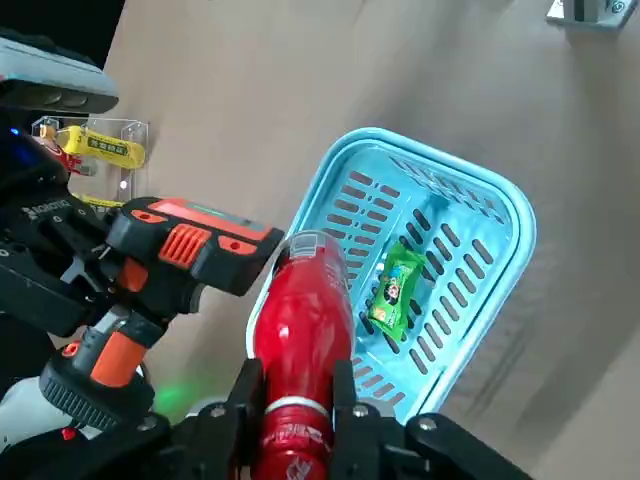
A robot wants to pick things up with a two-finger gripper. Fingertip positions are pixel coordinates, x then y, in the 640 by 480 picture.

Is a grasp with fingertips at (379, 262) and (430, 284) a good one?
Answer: No

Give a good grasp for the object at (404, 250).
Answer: [[378, 281], [419, 299]]

